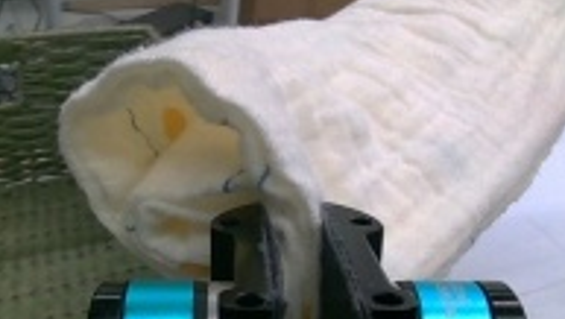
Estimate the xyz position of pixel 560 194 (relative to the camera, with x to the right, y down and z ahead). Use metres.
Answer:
(0.235, 0.032, 0.562)

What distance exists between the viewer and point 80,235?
42.3 cm

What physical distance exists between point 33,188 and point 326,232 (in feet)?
1.339

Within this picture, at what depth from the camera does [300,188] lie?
10.9 cm

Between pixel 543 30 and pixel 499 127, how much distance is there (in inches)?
2.71

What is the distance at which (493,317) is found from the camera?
0.269ft

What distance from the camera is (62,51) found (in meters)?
0.427

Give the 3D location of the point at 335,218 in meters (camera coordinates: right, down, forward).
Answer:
(0.009, 0.010, 0.108)

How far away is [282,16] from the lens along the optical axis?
8.716ft

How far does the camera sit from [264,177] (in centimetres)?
11.4

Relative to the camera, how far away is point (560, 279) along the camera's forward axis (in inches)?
18.15

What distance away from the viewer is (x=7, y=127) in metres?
0.434

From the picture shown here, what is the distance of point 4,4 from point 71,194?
252.8 centimetres

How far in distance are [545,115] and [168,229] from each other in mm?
144
